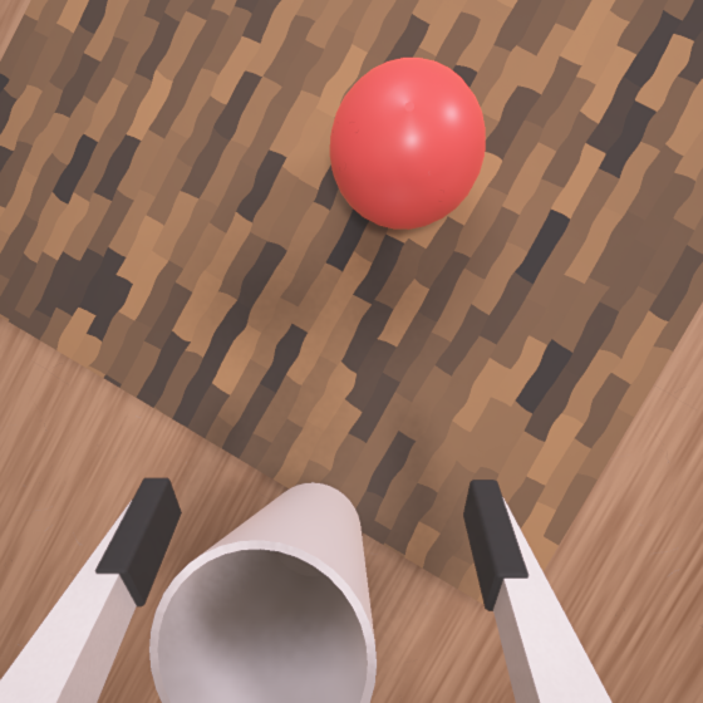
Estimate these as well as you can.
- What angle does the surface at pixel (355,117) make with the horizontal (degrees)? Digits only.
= 37
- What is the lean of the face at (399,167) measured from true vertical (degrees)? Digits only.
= 53
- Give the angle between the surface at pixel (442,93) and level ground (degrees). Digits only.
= 24
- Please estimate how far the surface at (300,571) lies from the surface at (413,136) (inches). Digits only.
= 9
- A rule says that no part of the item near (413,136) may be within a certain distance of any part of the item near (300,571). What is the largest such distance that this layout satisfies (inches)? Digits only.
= 5
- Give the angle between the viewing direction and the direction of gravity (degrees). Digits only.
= 5
